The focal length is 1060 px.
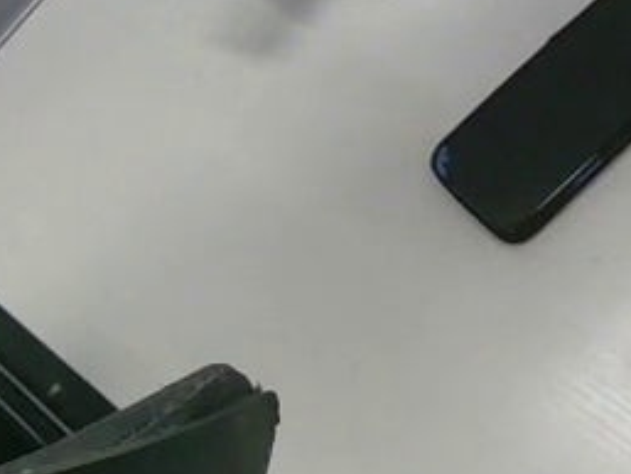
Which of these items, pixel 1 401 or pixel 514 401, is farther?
pixel 1 401

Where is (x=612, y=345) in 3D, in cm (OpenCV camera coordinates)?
(13.4, 4.9, 46.4)

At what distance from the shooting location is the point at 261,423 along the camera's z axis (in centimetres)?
15.2

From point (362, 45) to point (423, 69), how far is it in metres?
0.05

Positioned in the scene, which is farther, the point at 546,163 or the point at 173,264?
the point at 173,264

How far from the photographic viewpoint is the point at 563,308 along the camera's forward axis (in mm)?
485

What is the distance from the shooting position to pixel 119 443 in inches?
4.50

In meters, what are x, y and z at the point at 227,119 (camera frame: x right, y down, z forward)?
(-0.047, -0.068, 0.643)

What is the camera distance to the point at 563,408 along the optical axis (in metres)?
0.46

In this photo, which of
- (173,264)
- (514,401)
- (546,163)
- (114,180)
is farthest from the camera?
(114,180)

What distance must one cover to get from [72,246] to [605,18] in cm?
33.2

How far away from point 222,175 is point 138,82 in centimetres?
10.6

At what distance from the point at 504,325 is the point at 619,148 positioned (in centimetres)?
10.4

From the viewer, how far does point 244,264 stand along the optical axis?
58.9 centimetres

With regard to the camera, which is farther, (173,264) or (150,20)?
(150,20)

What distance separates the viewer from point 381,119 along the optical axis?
58.7 centimetres

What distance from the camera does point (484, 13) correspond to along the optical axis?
585mm

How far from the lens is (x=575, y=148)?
508 millimetres

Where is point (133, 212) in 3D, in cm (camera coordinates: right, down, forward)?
(-9.8, -1.4, 64.6)

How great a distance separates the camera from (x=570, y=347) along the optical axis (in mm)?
474

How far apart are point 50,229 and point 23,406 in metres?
0.11

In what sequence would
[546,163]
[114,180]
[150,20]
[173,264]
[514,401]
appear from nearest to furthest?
[514,401], [546,163], [173,264], [114,180], [150,20]

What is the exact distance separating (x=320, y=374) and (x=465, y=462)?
9.3 centimetres
